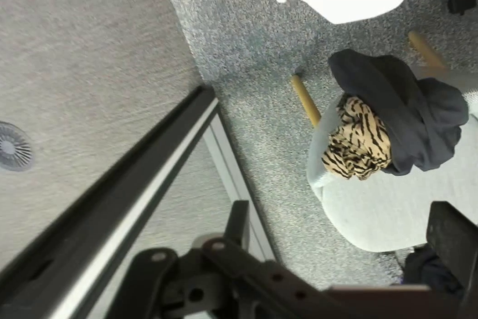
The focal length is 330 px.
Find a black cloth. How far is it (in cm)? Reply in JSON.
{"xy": [420, 106], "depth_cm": 42.2}
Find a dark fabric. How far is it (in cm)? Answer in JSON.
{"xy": [426, 272], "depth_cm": 143.1}
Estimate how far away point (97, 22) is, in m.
1.155
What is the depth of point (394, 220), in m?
0.894
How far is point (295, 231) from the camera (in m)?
1.507
